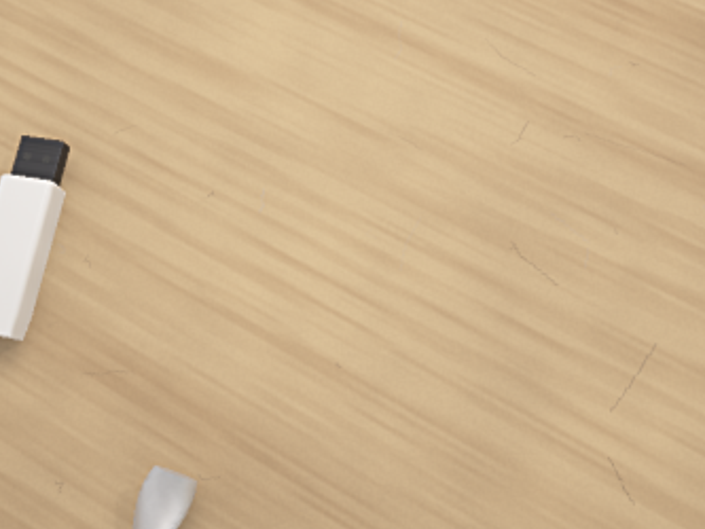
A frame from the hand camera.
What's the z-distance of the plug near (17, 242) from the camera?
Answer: Around 19.1 centimetres.
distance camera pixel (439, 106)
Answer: Around 20.3 centimetres.
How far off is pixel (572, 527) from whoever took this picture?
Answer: Around 17.5 centimetres.
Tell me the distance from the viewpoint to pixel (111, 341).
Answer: Around 19.2 centimetres.
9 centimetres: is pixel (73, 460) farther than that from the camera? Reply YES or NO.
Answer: YES.
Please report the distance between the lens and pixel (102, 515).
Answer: Around 18.2 centimetres.
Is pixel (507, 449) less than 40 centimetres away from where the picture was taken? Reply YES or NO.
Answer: YES.
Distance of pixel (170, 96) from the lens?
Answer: Around 20.8 centimetres.
